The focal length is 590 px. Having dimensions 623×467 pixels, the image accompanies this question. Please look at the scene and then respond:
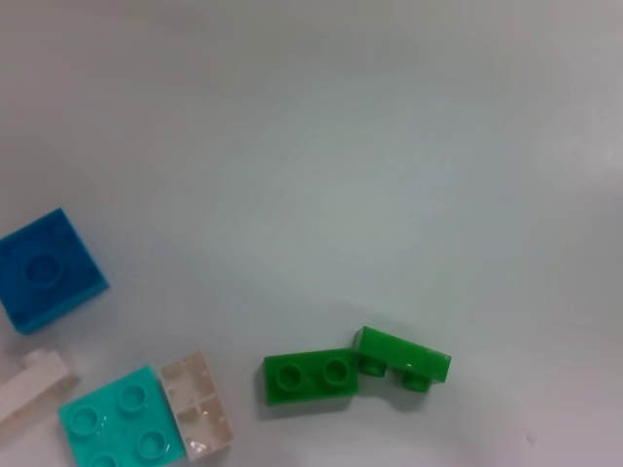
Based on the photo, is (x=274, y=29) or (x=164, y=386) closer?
(x=164, y=386)

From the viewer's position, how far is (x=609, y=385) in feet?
0.724

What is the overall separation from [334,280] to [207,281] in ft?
0.154

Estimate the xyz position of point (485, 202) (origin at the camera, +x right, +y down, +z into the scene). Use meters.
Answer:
(0.072, -0.014, 0.239)

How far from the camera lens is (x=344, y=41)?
10.08 inches

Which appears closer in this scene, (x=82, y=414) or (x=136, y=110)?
(x=82, y=414)

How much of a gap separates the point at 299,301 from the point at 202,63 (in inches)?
4.21

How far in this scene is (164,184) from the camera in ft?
0.748

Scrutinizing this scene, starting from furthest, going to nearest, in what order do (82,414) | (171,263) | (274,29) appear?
(274,29), (171,263), (82,414)

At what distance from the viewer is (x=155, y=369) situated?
0.206 m

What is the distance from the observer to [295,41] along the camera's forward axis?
0.254 m

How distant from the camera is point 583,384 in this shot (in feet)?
0.722

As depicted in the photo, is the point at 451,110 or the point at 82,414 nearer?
the point at 82,414

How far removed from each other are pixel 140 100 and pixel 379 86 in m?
0.098

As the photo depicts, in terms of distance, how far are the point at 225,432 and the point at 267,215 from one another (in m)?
0.081

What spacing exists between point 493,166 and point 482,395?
92 millimetres

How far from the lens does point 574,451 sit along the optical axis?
21.2cm

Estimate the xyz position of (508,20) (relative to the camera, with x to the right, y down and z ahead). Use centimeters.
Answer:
(9.1, -9.7, 26.8)

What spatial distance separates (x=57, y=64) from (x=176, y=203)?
0.076 m

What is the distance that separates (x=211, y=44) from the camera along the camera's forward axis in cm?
24.9

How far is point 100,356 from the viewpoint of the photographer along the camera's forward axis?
20.6 centimetres

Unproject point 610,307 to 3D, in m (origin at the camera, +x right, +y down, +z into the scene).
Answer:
(0.117, 0.027, 0.230)

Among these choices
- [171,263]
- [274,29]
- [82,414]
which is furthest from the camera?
[274,29]
